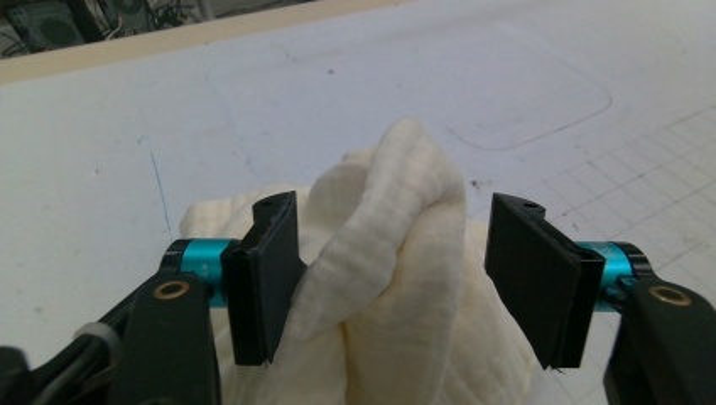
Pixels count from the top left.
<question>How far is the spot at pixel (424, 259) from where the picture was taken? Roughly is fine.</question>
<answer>11 centimetres</answer>
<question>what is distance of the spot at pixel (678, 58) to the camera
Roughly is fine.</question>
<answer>33 centimetres</answer>
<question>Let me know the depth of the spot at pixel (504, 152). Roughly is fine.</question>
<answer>24 centimetres</answer>
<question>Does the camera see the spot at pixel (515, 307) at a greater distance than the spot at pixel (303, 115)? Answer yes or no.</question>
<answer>no</answer>
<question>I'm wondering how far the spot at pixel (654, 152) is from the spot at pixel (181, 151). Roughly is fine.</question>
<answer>31 centimetres</answer>
